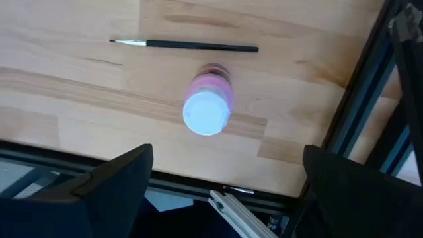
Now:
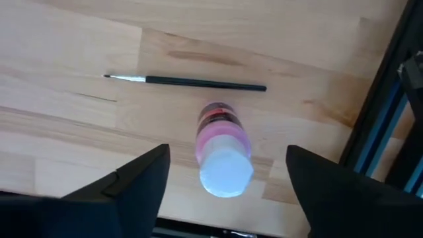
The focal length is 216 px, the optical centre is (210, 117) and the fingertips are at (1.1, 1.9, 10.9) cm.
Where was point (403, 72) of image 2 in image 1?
[393, 27]
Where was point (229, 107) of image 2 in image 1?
[221, 67]
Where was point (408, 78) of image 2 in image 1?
[396, 33]
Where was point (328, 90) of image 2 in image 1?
[320, 50]
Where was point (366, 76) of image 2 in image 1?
[359, 34]
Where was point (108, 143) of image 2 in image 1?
[116, 104]
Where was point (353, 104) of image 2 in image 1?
[346, 63]
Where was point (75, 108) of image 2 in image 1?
[86, 71]
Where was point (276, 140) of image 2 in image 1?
[269, 100]
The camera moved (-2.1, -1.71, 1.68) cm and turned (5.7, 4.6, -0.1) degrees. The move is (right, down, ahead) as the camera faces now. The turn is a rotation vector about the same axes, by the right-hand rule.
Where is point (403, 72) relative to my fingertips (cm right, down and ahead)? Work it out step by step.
Match in image 1: (393, 27)
Lens distortion: small
Without the rotation = (393, 27) rotated by (-5.7, -4.6, 0.1) degrees = (360, 56)
Parallax in x = 360 - 403 = -43 px
Pixels from centre = 360 - 210 = 150 px
Depth = (focal length · move right - pixels from centre · move ahead) / parallax = (216 · (-2.1) - 150 · 1.68) / (-43) = (-453.6 - 252) / (-43) = -705.6 / (-43) = 16.4 cm
Right of the camera ≈ 14.9 cm
Down from the camera ≈ -3.4 cm
From the fingertips = (right, down, depth) - fingertips = (14.9, -3.4, 16.4) - (1.1, 1.9, 10.9) = (13.8, -5.3, 5.5) cm
Would the fingertips close on that exact spot? no
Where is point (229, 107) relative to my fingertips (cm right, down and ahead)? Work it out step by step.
Match in image 1: (221, 67)
Lens distortion: small
Without the rotation = (221, 67) rotated by (-5.7, -4.6, 0.1) degrees = (204, 89)
Parallax in x = 204 - 229 = -25 px
Pixels from centre = 204 - 210 = -6 px
Depth = (focal length · move right - pixels from centre · move ahead) / parallax = (216 · (-2.1) - (-6) · 1.68) / (-25) = (-453.6 - (-10.08)) / (-25) = -443.52 / (-25) = 17.7 cm
Right of the camera = (x - centre x) · depth / focal length = (229 - 210) · 17.7 / 216 = 1.6 cm
Down from the camera = (y - centre y) · depth / focal length = (107 - 117) · 17.7 / 216 = -0.8 cm
From the fingertips = (right, down, depth) - fingertips = (1.6, -0.8, 17.7) - (1.1, 1.9, 10.9) = (0.5, -2.7, 6.8) cm
Would the fingertips close on that exact spot? no
